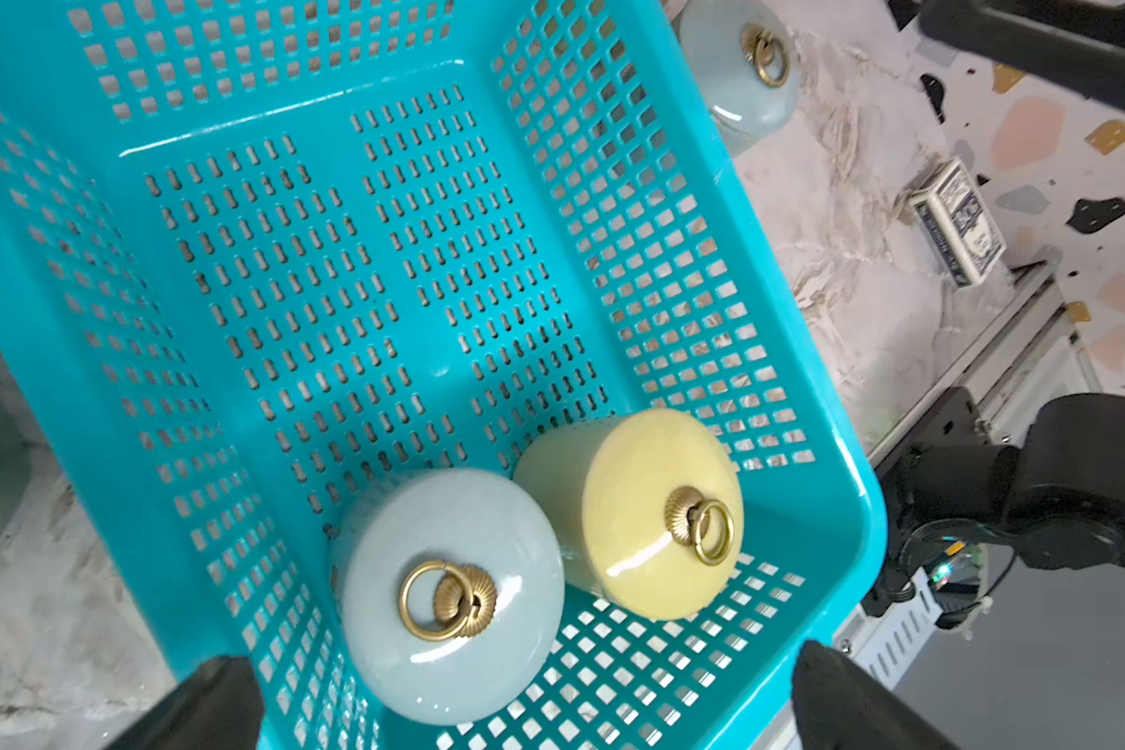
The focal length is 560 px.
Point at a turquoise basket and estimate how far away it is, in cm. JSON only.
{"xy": [288, 104], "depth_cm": 27.5}
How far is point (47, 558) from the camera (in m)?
0.219
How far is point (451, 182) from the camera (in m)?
0.306
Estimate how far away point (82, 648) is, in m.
0.219
